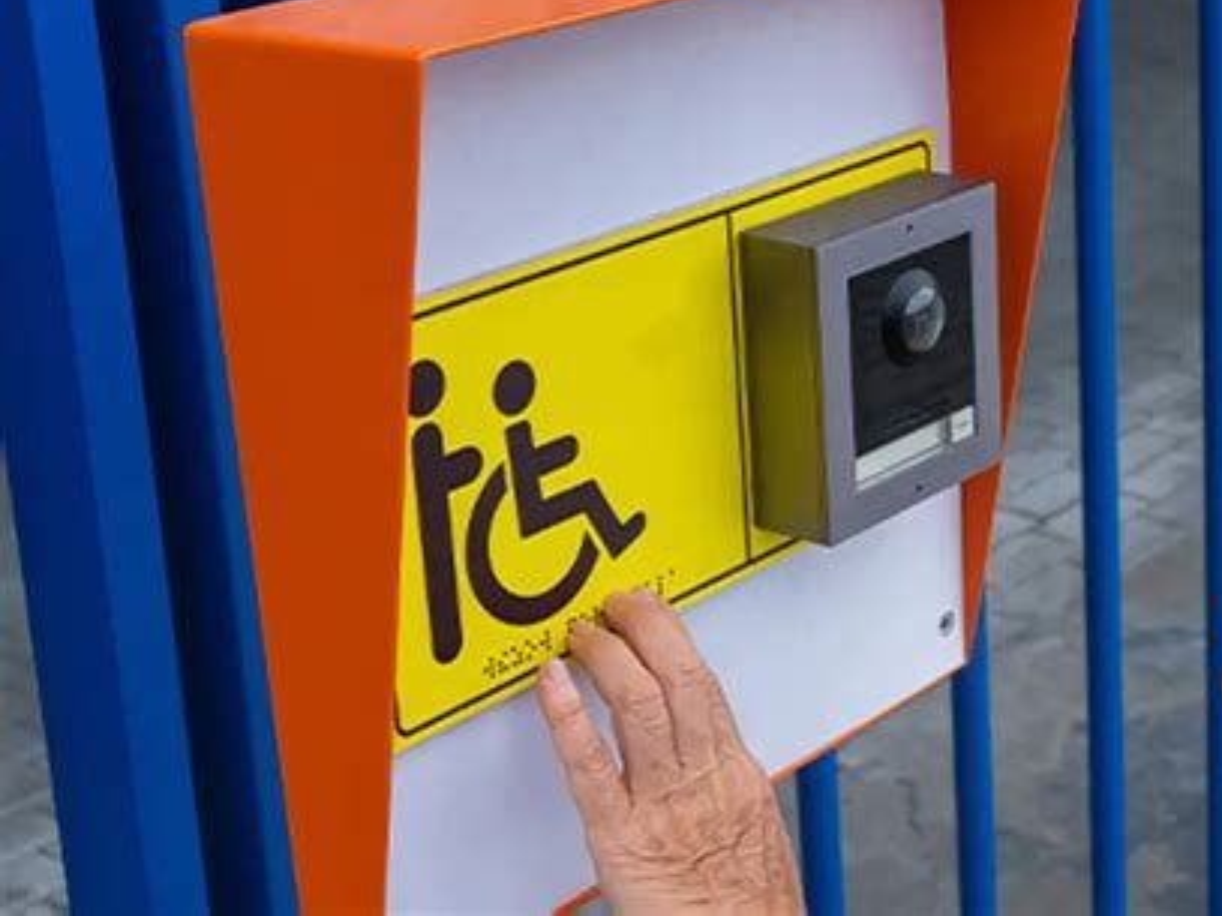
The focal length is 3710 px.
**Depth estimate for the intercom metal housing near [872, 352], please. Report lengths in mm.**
1465 mm

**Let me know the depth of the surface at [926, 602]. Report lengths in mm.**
1628 mm

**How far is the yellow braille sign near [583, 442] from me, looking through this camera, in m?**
1.401 m

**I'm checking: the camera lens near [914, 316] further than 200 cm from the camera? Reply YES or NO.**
NO

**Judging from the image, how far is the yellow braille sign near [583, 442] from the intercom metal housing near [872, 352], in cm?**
13.3 cm

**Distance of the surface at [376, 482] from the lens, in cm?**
126.5 cm

